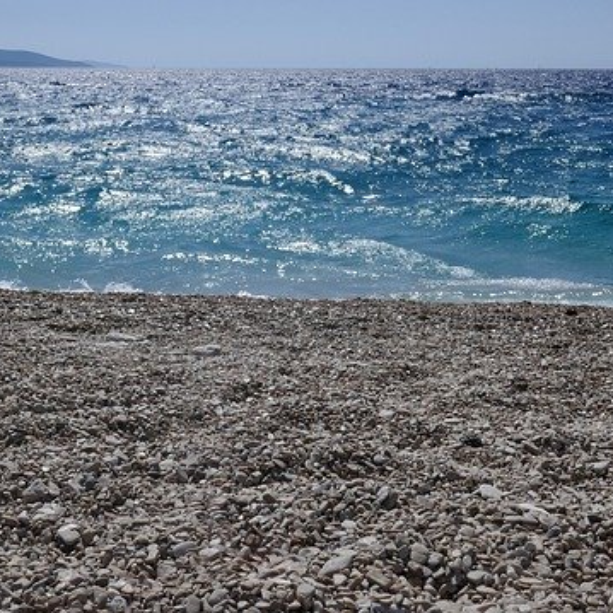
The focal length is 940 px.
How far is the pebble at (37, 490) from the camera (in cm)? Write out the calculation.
Edges: (21, 494), (53, 494)
Physical size ≈ 15.4 cm
Size in the image = 53 − 21 = 32 px
Depth = focal length × physical size / size in the image = 940 × 15.4 / 32 = 452.4 cm
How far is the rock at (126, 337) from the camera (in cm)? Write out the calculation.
Edges: (106, 335), (141, 339)
Physical size ≈ 28.1 cm
Size in the image = √((141 − 106)² + (339 − 335)²) = 35 px
Depth = focal length × physical size / size in the image = 940 × 28.1 / 35 = 754.7 cm
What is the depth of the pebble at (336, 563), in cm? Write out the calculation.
Edges: (317, 574), (354, 554)
Physical size ≈ 17.4 cm
Size in the image = √((354 − 317)² + (574 − 554)²) = 42 px
Depth = focal length × physical size / size in the image = 940 × 17.4 / 42 = 389.4 cm
